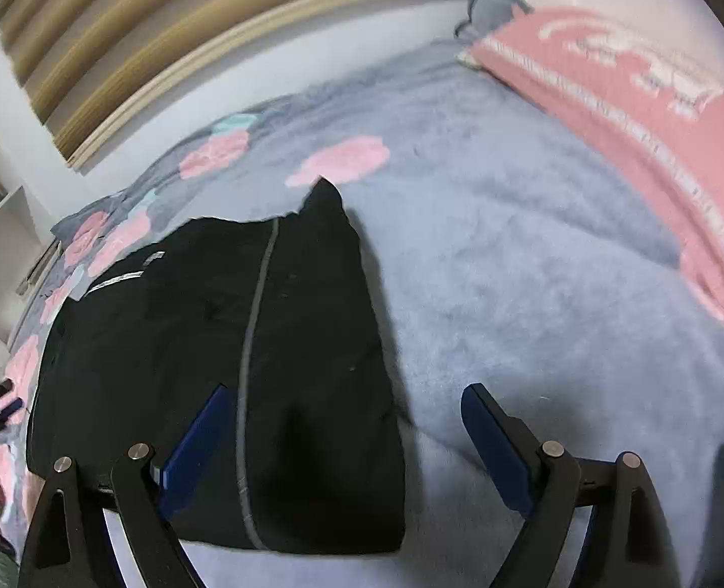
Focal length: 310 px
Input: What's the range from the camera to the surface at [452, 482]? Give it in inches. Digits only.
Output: 5.8
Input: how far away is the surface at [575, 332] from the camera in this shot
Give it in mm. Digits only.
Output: 178
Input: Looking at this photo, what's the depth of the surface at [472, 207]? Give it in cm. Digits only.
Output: 28.3
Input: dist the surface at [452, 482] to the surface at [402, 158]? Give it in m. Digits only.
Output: 0.367
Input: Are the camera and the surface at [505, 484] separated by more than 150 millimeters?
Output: no
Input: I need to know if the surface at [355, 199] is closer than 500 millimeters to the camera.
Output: yes
